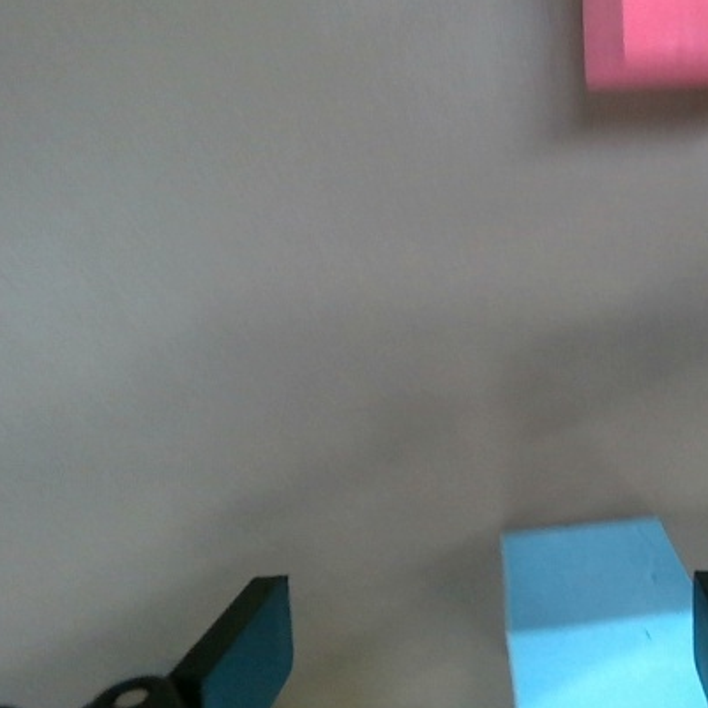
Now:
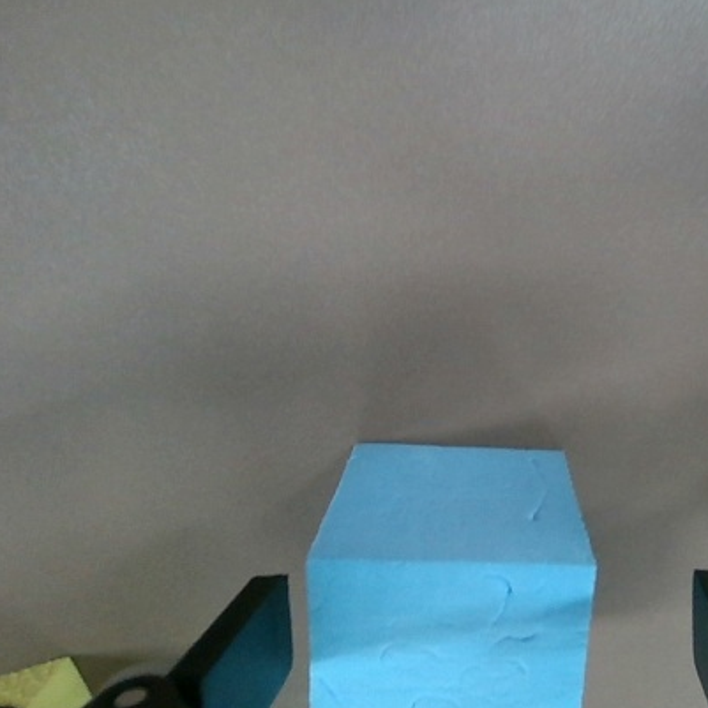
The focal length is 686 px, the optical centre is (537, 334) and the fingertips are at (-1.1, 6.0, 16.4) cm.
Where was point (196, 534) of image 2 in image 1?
[392, 617]
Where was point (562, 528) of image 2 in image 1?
[675, 584]
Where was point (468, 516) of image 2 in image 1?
[605, 583]
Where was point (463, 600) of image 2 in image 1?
[617, 647]
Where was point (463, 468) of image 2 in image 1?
[588, 545]
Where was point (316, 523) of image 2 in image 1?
[499, 604]
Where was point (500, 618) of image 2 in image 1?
[646, 658]
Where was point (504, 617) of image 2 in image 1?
[648, 656]
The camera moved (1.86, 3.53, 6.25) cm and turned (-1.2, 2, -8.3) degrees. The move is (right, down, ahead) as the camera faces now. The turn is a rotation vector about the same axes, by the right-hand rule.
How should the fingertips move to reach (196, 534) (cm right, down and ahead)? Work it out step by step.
Match in image 1: (392, 617)
Lens distortion: small
With the camera's turn undone = (392, 617) rotated by (1.2, -2, 8.3) degrees = (330, 577)
Shift in x = 330 - 196 = 134 px
Pixels from centre = 330 - 537 = -207 px
Depth = (focal length * move right - pixels from centre * move ahead) / shift = (686 * 1.86 - (-207) * 6.25) / 134 = (1275.96 - (-1293.75)) / 134 = 2569.71 / 134 = 19.2 cm
Right of the camera = (x - centre x) * depth / focal length = (196 - 537) * 19.2 / 686 = -9.5 cm
Down from the camera = (y - centre y) * depth / focal length = (534 - 334) * 19.2 / 686 = 5.6 cm
From the fingertips = (right, down, depth) - fingertips = (-9.5, 5.6, 19.2) - (-1.1, 6.0, 16.4) = (-8.4, -0.4, 2.8) cm
Between the fingers? no
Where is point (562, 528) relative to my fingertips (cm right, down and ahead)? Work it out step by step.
Match in image 1: (675, 584)
Lens distortion: small
With the camera's turn undone = (675, 584) rotated by (1.2, -2, 8.3) degrees = (613, 582)
Shift in y = 582 - 528 = 54 px
Pixels from centre = 582 - 334 = 248 px
Depth = (focal length * move down - pixels from centre * move ahead) / shift = (686 * 3.53 - 248 * 6.25) / 54 = (2421.58 - 1550) / 54 = 871.58 / 54 = 16.1 cm
Right of the camera = (x - centre x) * depth / focal length = (562 - 537) * 16.1 / 686 = 0.6 cm
Down from the camera = (y - centre y) * depth / focal length = (528 - 334) * 16.1 / 686 = 4.6 cm
From the fingertips = (right, down, depth) - fingertips = (0.6, 4.6, 16.1) - (-1.1, 6.0, 16.4) = (1.7, -1.4, -0.3) cm
Between the fingers? maybe
